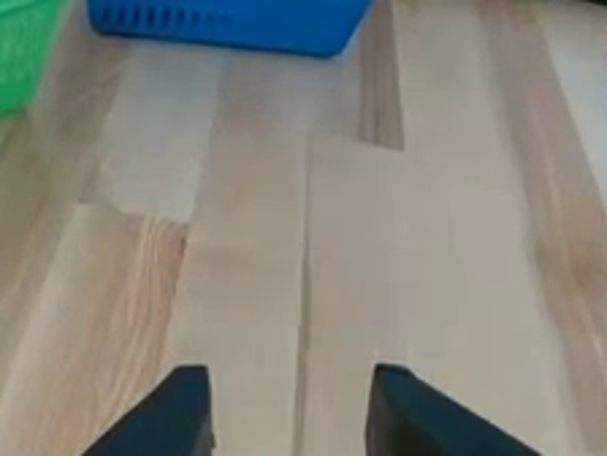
point (310,118)/point (605,305) farther from lens: point (310,118)
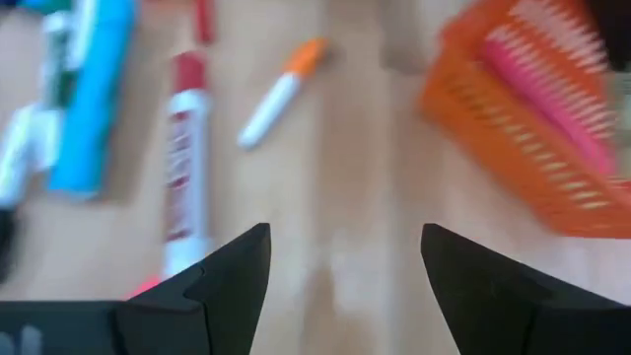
point (514,137)/point (580,328) farther from lens: point (514,137)
